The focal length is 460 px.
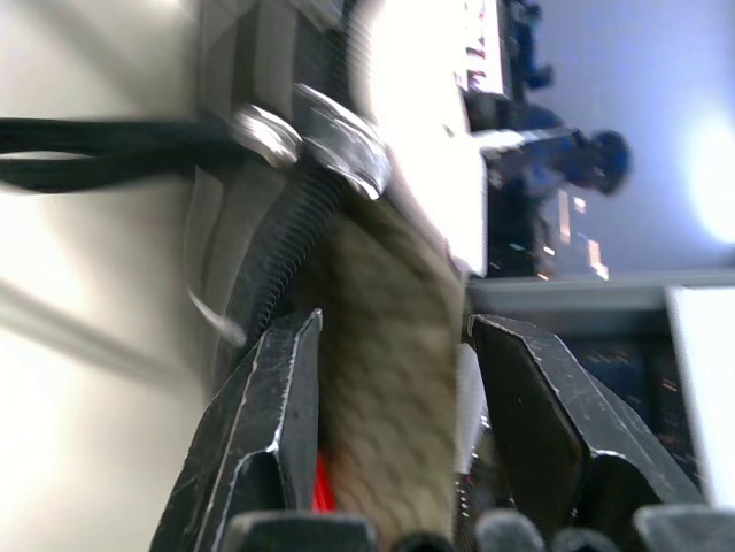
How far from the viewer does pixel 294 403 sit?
68 mm

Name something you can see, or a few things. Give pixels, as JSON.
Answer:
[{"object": "red marker", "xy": [323, 498]}]

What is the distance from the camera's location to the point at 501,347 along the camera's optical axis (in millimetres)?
84

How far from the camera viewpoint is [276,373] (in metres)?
0.069

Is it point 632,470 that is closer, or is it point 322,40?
point 632,470

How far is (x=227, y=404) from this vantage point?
6.5 cm

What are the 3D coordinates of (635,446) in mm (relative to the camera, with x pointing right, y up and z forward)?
(37, -23, 60)

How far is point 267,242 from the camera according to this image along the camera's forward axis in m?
0.097

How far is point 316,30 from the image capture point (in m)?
0.100

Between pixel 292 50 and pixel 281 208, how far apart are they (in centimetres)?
3.7

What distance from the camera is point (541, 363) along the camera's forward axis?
7.1 cm

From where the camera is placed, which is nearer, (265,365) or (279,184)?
(265,365)

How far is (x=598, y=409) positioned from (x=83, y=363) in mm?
140

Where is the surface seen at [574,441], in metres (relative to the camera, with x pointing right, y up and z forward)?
(0.028, -0.022, 0.060)

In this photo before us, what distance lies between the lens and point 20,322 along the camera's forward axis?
121 millimetres

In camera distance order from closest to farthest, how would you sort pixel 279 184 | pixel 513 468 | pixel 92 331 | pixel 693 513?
pixel 693 513, pixel 513 468, pixel 279 184, pixel 92 331

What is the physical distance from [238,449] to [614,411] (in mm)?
54
